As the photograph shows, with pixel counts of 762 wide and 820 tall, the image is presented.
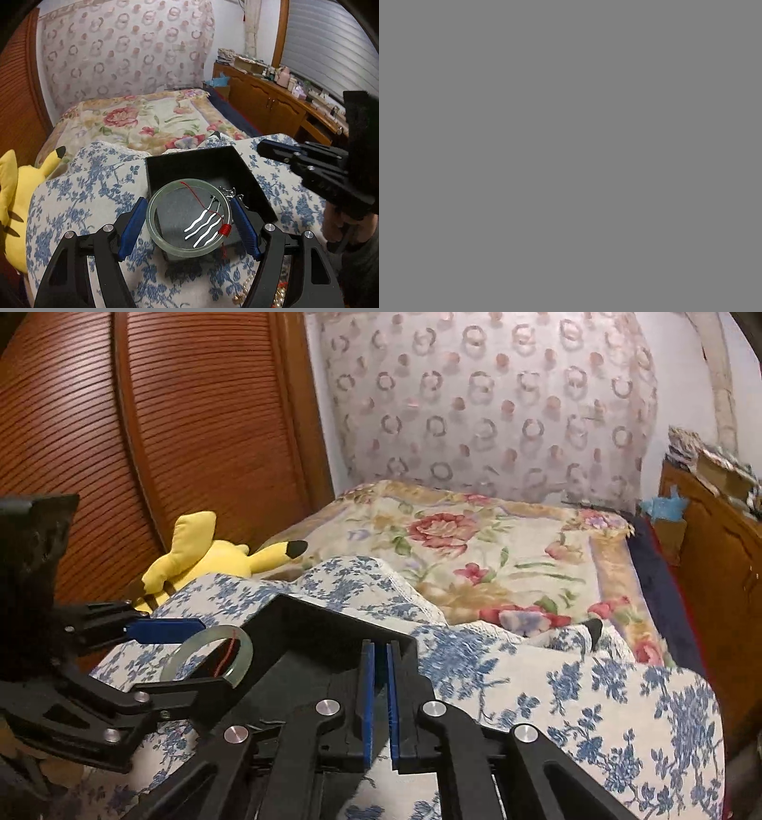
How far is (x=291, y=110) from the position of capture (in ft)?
3.336

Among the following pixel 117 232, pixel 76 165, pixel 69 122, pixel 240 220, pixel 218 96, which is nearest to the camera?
pixel 117 232

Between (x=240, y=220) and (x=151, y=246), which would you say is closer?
(x=240, y=220)

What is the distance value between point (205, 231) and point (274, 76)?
1885 millimetres

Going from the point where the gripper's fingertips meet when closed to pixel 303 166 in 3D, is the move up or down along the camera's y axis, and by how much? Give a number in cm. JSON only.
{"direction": "up", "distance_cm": 3.0}

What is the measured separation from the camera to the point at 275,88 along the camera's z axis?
1.104 metres

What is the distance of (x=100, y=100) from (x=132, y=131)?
64.1 centimetres

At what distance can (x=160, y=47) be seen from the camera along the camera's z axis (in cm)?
140.3

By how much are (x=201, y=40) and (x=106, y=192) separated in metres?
2.124

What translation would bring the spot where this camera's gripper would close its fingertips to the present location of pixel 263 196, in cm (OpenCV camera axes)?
(8.8, 0.7, 2.3)

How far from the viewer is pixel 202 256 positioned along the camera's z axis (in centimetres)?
15.1

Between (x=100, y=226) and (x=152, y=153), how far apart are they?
1.641 feet

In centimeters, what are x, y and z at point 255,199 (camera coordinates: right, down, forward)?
(8.5, 4.9, 16.9)

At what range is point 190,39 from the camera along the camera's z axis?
142.0 cm

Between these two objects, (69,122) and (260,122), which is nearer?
(69,122)

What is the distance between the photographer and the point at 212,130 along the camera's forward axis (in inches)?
32.48

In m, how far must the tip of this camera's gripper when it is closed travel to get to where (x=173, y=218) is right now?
0.070

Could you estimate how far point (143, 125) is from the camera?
82.6 centimetres

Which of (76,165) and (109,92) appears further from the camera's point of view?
(109,92)

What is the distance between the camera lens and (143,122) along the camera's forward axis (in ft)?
2.793

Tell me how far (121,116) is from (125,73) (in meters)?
1.053

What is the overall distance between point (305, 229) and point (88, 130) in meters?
1.072

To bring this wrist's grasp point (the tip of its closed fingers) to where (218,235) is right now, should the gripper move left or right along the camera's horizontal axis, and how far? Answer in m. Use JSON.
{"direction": "right", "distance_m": 0.022}

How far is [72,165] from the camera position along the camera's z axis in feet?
1.508

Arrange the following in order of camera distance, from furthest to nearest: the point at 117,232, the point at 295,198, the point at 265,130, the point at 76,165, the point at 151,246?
the point at 265,130
the point at 76,165
the point at 295,198
the point at 151,246
the point at 117,232

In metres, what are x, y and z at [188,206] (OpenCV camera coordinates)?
(0.000, 0.063, 0.196)

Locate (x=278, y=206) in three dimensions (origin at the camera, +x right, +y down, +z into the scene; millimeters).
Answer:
(150, 77, 206)
